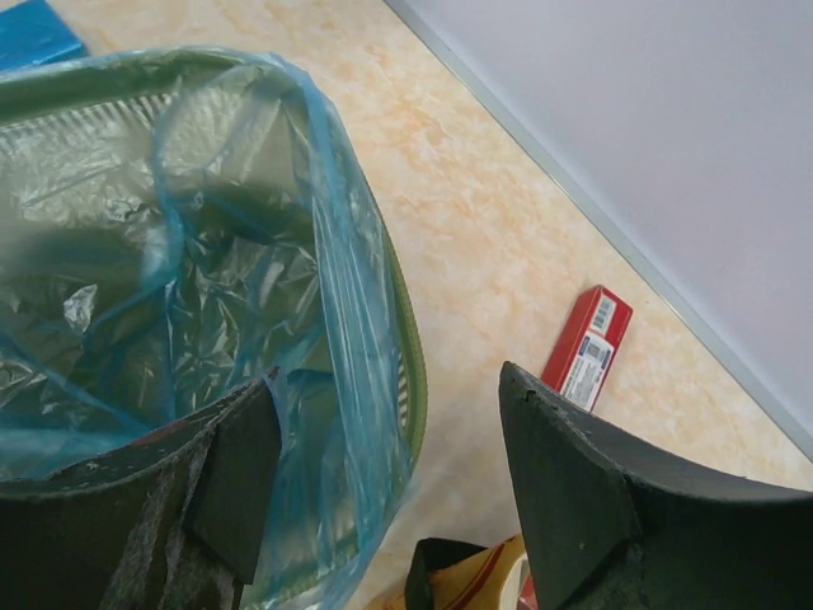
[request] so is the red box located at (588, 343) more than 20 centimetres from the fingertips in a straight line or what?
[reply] yep
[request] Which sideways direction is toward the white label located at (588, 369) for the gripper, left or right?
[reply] right
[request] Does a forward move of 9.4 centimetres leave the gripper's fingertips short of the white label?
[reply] yep
